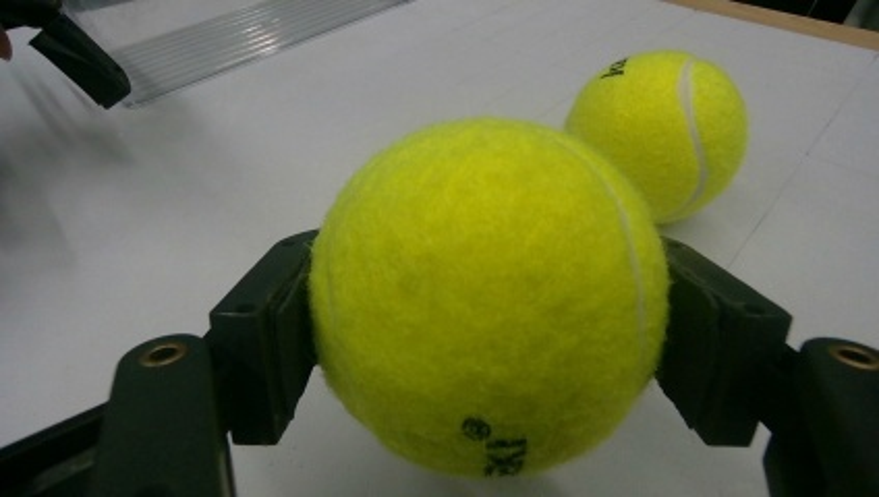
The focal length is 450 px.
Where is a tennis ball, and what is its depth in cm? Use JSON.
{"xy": [490, 276], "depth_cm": 6.2}
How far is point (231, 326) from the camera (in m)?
0.07
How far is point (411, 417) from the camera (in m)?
0.07
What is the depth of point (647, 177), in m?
0.16
